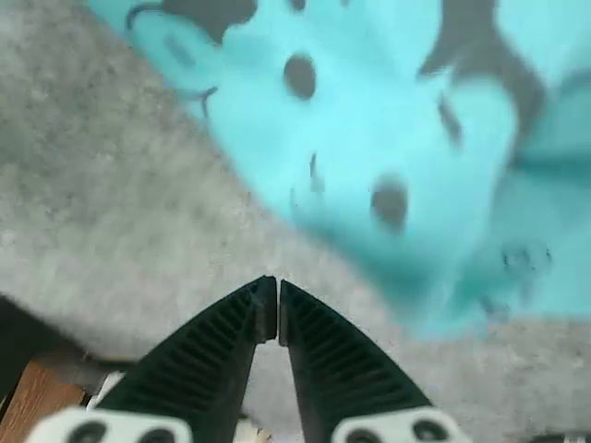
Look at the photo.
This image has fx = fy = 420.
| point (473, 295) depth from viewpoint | 18.0 centimetres. |
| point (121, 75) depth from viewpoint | 13.7 centimetres. |
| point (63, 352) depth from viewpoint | 24.4 centimetres. |
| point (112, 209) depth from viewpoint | 17.3 centimetres. |
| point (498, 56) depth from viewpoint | 12.0 centimetres. |
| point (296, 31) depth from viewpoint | 12.2 centimetres. |
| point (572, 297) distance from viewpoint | 17.3 centimetres. |
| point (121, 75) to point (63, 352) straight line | 18.3 centimetres. |
